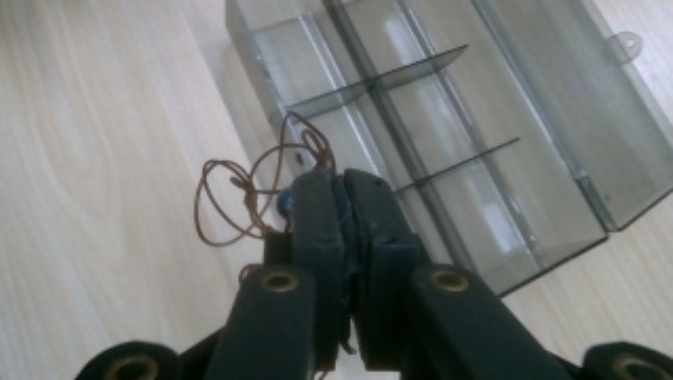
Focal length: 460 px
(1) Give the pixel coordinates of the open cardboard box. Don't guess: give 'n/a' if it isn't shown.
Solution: n/a
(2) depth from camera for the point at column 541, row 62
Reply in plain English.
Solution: The z-distance from the camera to the point at column 541, row 62 is 30.3 cm.
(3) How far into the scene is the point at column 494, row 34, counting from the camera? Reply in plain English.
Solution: In this image, the depth of the point at column 494, row 34 is roughly 24.5 cm.
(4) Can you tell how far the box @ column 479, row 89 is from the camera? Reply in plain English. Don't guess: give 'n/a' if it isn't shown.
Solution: The box @ column 479, row 89 is at a depth of 27.8 cm.
